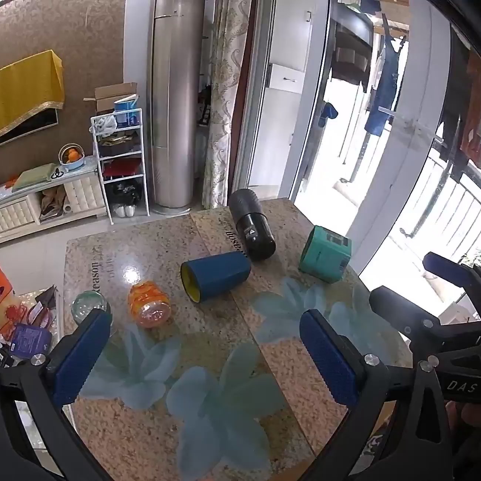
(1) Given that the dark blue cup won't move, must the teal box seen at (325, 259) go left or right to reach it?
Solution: left
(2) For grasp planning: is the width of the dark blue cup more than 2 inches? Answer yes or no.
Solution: Yes
